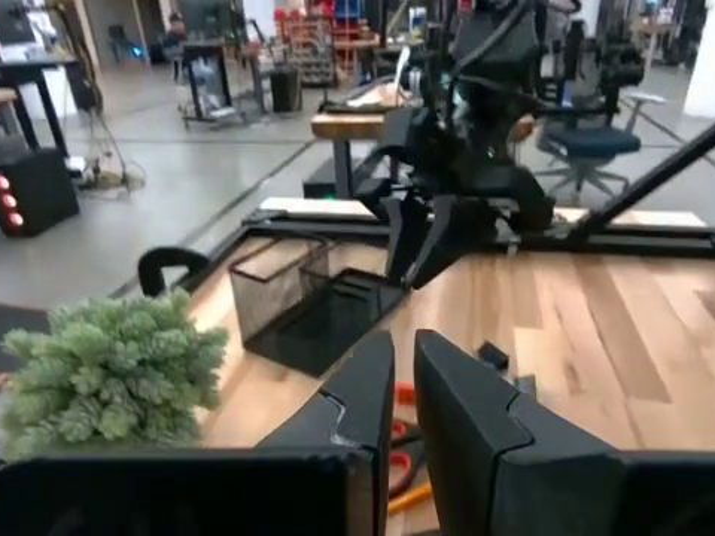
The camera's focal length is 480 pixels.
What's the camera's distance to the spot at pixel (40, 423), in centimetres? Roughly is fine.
Somewhere near 30 cm.

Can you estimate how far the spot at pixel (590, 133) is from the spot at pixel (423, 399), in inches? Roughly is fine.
I'd say 124 in.

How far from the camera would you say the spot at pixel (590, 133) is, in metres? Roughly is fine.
Somewhere near 2.81 m.

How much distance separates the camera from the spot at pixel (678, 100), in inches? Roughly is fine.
Somewhere near 175 in.

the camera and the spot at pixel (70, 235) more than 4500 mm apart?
no

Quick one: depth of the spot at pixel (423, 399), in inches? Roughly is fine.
It's roughly 4 in from the lens.

